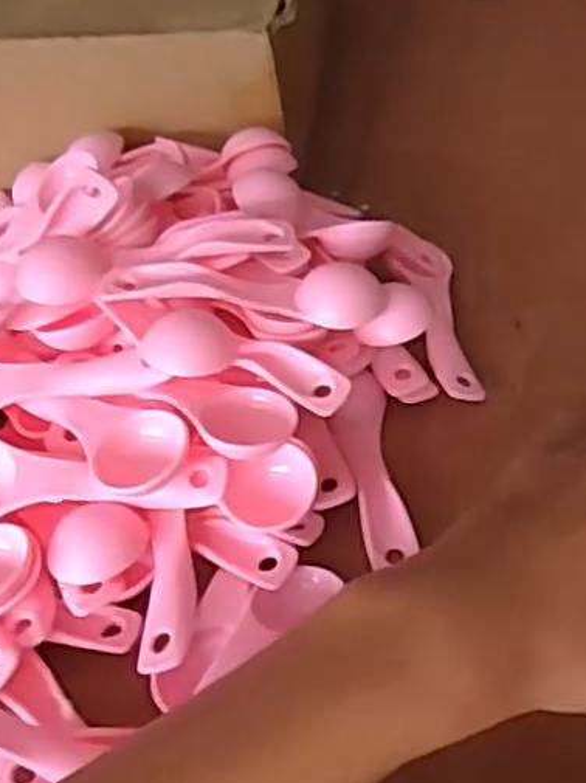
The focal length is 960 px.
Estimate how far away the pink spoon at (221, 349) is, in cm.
37.4
